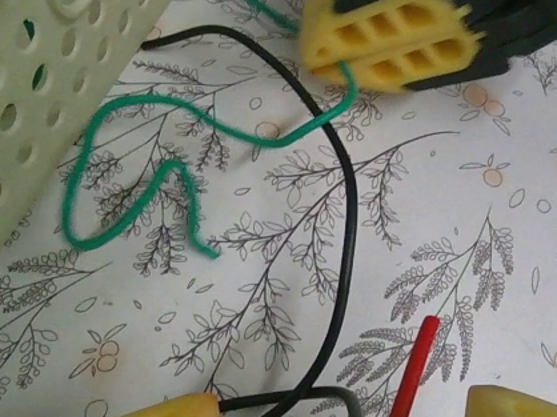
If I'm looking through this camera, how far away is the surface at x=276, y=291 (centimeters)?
16.5 cm.
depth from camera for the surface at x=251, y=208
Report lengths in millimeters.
179 mm from the camera.
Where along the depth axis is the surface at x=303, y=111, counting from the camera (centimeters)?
Close to 20.3 cm.
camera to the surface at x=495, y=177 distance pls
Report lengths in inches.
Looks like 7.8 in.
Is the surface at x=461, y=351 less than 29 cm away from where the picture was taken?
yep
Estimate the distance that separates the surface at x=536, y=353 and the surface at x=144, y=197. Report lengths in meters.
Looks like 0.140 m.
